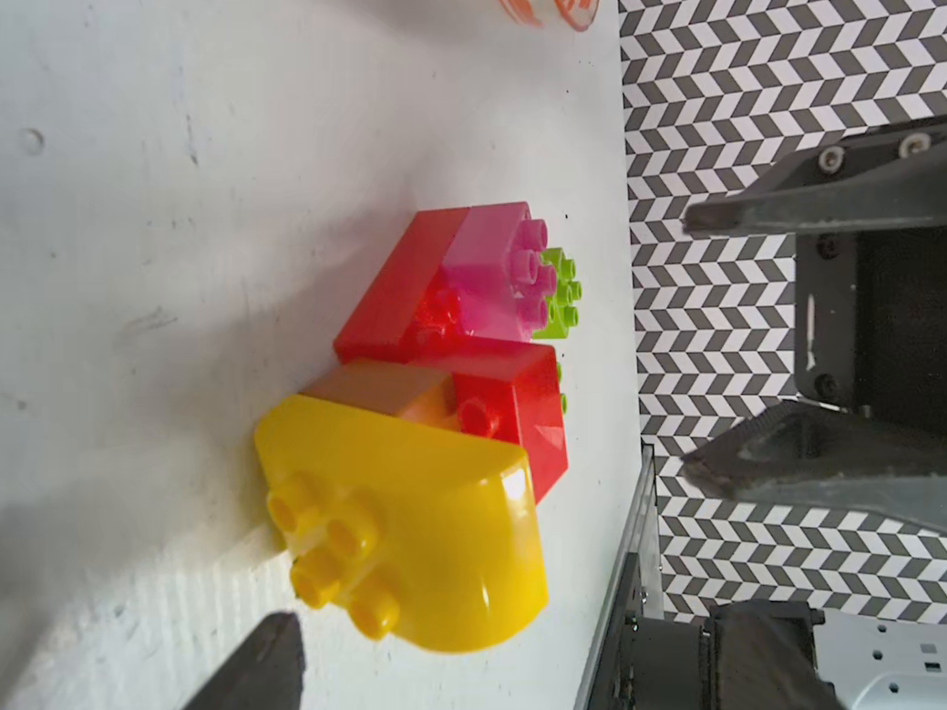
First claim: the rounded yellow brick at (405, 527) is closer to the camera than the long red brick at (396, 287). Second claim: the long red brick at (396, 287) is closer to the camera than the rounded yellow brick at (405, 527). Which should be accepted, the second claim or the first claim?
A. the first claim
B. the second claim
A.

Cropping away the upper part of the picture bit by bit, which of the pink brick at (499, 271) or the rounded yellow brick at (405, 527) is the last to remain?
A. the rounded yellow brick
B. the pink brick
A.

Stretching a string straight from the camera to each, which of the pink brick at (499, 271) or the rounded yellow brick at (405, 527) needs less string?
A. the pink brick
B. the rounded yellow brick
B.

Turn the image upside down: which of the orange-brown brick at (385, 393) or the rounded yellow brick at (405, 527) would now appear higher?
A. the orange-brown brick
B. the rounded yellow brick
B.

